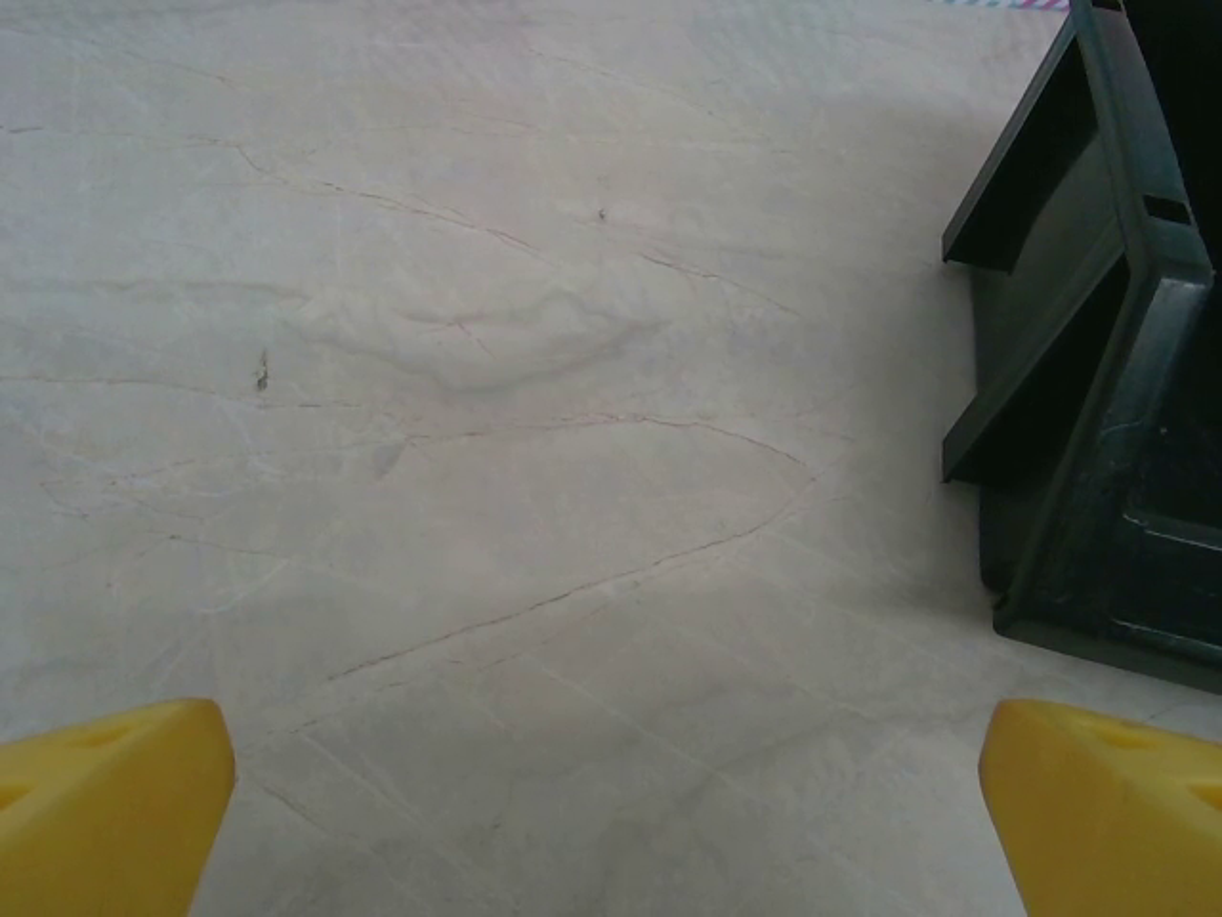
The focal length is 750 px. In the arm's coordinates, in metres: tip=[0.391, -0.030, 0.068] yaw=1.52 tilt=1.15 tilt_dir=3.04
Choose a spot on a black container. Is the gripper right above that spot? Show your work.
Black container: pixel (1127, 516)
Where the gripper would land: (573, 840)
Offset right in the image ~ 0.087 m
Offset up in the image ~ 0.038 m
Image right, in the arm's axes = (cos(yaw), sin(yaw)) = (cos(1.52), sin(1.52)) = (0.051, 0.999)
Image up, in the arm's axes = (-sin(yaw), cos(yaw)) = (-0.999, 0.051)
Move = offset right * image right + offset up * image up = 0.087 * (0.051, 0.999) + 0.038 * (-0.999, 0.051) = (-0.034, 0.089) m
New position = tip + move = (0.391, -0.030) + (-0.034, 0.089) = (0.357, 0.059) m
Length of the move = sqrt((-0.034)**2 + 0.089**2) = 0.095 m
Lined up (within 0.02 m)? 0.095 >= 0.02, so no
